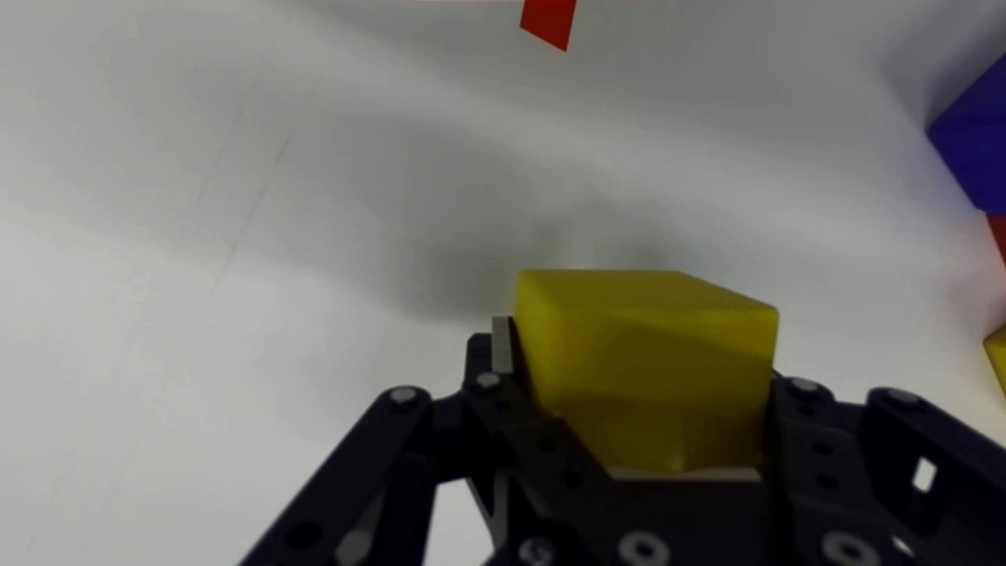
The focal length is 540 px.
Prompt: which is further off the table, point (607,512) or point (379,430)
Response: point (607,512)

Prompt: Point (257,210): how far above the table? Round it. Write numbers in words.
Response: zero inches

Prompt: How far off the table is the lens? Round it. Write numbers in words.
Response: eight inches

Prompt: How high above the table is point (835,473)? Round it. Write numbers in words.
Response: five inches

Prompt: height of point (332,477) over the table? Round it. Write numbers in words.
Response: four inches

